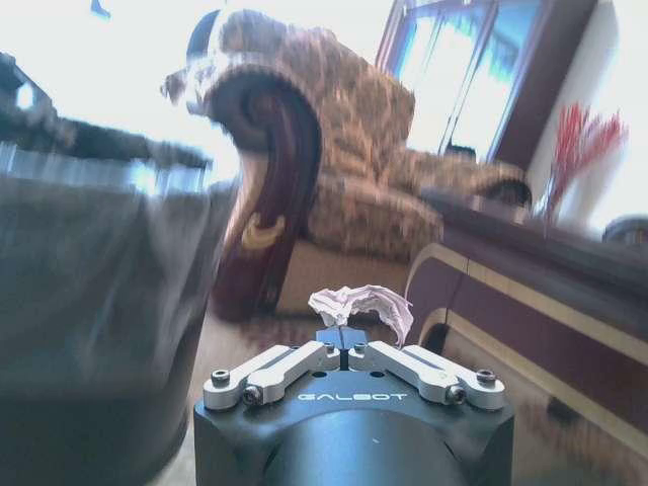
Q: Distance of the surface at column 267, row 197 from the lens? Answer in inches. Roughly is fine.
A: 35 in
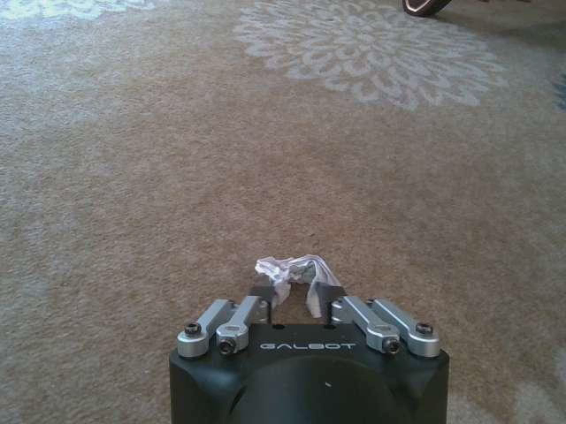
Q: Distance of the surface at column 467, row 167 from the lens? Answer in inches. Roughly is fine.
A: 14 in
